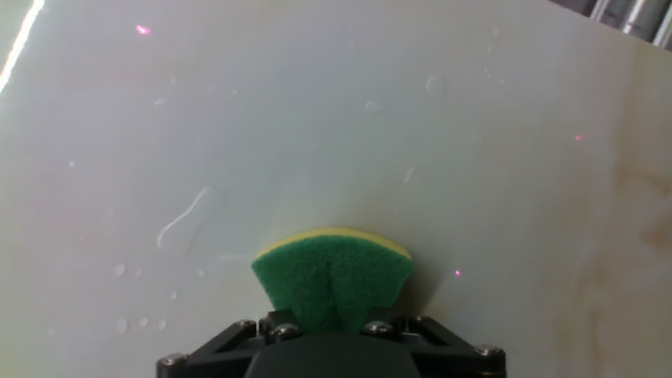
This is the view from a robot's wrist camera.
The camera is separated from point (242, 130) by 0.256 m.
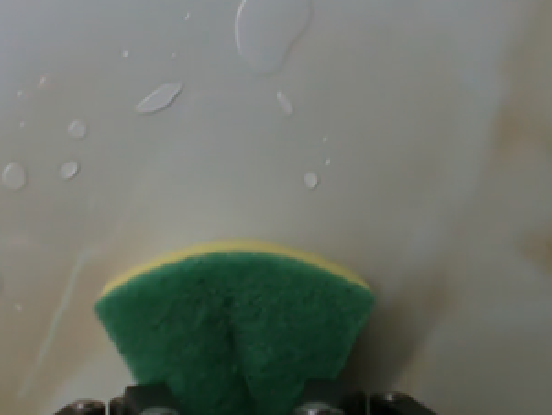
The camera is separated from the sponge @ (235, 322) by 0.180 m.
